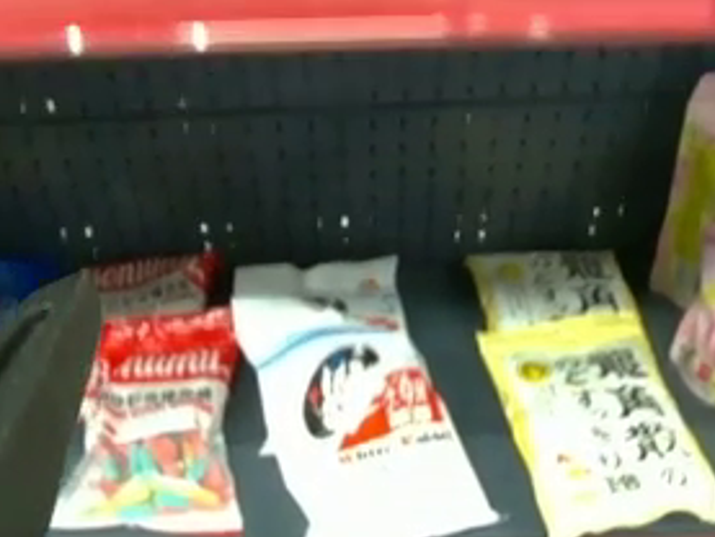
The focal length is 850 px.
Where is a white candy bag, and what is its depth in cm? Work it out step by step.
Location: (383, 486)
Edges: (268, 428), (427, 376)
Apparent size = sqrt((427 - 268)**2 + (428 - 376)**2) = 167 px
True size ~ 11.1 cm
Depth = focal length * true size / apparent size = 850 * 11.1 / 167 = 56.5 cm
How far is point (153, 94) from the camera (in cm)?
59.6
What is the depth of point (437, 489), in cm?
53.8
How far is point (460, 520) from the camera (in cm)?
53.6
